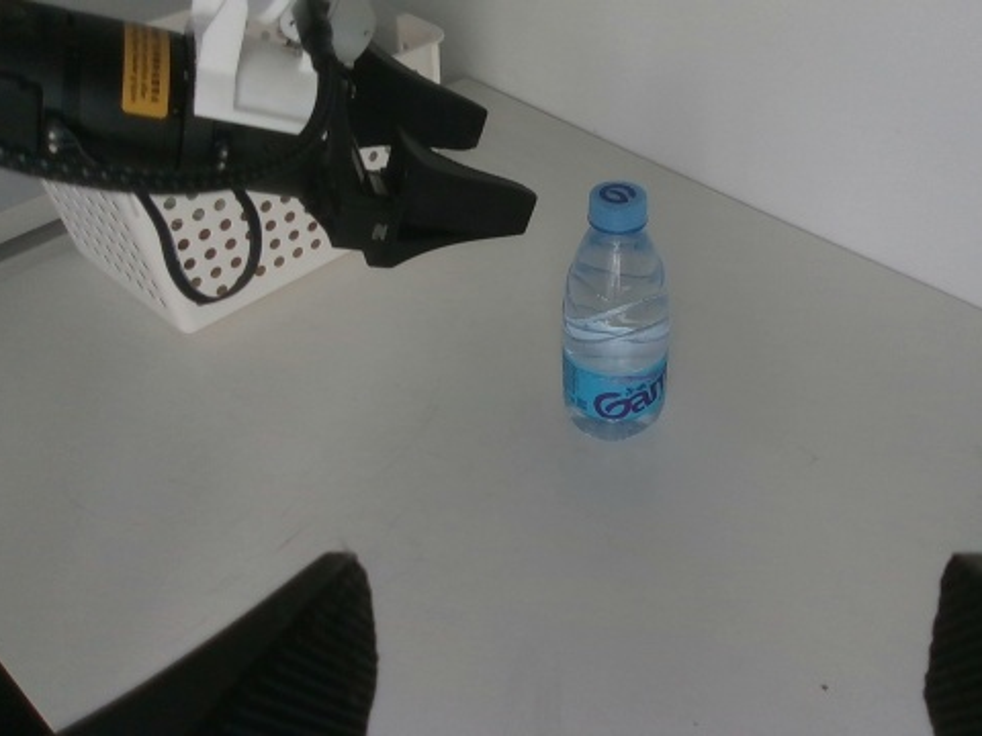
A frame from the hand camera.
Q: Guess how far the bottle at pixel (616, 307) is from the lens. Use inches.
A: 20.2
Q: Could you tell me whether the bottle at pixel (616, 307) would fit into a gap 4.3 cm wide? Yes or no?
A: No
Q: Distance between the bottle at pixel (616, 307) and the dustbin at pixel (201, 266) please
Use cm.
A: 29.8
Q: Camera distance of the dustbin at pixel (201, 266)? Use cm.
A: 62.0
